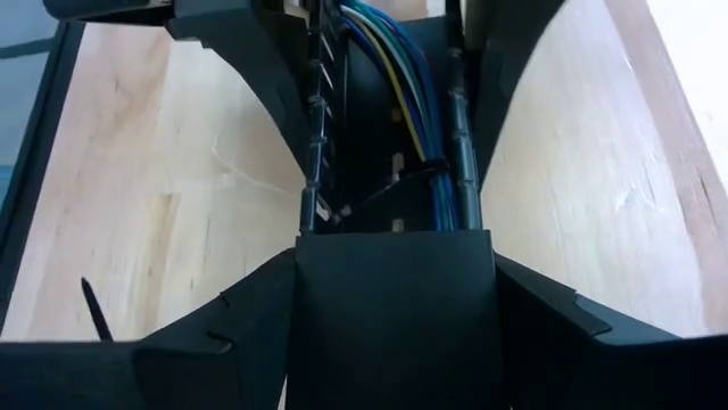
Q1. Can you tell how far the spot at pixel (543, 202) is from the camera (centimetres)? Tell me briefly.
A1. 13.2cm.

Q2. Can you tell how far the spot at pixel (22, 114) is from the camera (centimetres)? Tell me briefly.
A2. 18.3cm.

Q3. Can you tell how far the spot at pixel (251, 103) is from the camera (centimetres)? Tell me briefly.
A3. 16.6cm.

Q4. Can you tell how far the spot at pixel (23, 154) is from the camera (centimetres)? Tell me briefly.
A4. 17.4cm.

Q5. Can you tell how far the spot at pixel (63, 223) is from the camera (centimetres)? Tell me briefly.
A5. 15.7cm.

Q6. Can you tell how far the spot at pixel (107, 66) is from the camera (centimetres)? Tell me briefly.
A6. 18.5cm.

